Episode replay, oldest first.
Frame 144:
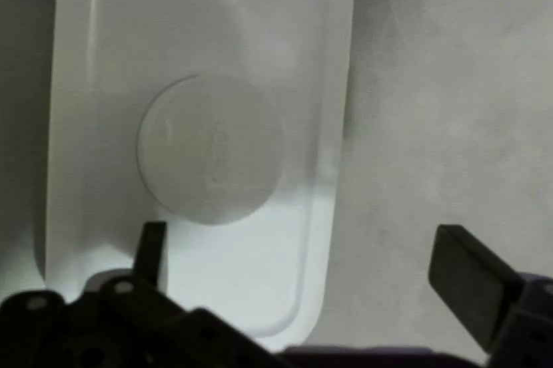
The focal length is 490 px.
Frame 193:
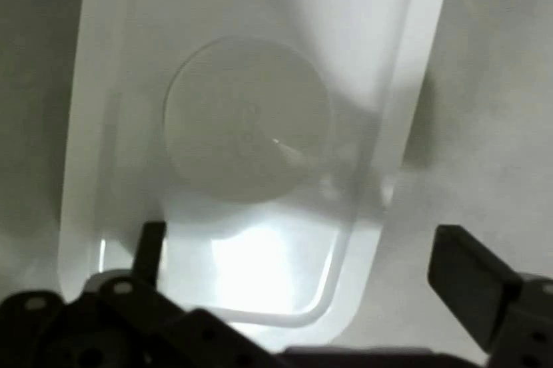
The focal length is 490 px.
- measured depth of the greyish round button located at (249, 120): 17.7 cm.
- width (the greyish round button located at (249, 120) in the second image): 6.3 cm.
